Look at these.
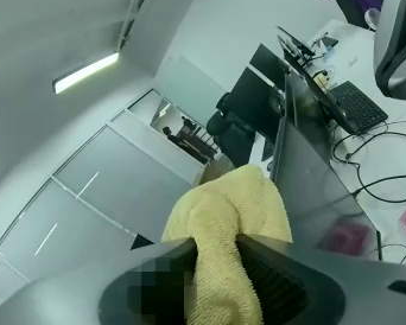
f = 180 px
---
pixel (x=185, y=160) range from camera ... 10.7 ft
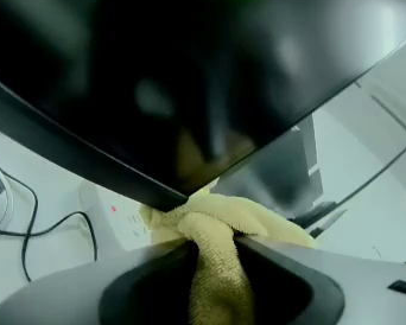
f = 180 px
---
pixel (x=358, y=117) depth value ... 8.7 ft
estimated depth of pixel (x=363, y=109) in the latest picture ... 8.6 ft
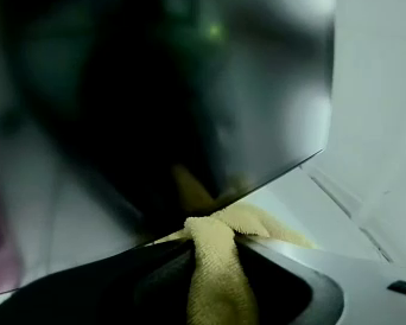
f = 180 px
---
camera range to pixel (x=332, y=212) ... 9.6 ft
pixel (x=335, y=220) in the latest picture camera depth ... 9.3 ft
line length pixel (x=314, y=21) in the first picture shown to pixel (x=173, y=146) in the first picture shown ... 10.5 ft
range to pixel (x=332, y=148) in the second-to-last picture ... 9.0 ft
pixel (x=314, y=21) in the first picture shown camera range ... 6.6 ft
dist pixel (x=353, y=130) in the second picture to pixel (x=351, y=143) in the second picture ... 1.0 ft
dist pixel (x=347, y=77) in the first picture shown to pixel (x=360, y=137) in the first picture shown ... 1.7 ft
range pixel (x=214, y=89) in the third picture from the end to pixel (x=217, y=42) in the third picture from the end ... 3.0 ft
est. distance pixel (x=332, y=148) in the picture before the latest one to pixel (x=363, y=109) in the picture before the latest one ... 3.6 ft
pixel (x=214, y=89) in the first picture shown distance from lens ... 11.0 ft
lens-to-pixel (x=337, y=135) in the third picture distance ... 8.3 ft
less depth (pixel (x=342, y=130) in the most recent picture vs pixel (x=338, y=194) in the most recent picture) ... pixel (x=342, y=130) in the most recent picture
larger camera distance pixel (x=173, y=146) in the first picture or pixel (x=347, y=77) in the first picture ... pixel (x=173, y=146) in the first picture
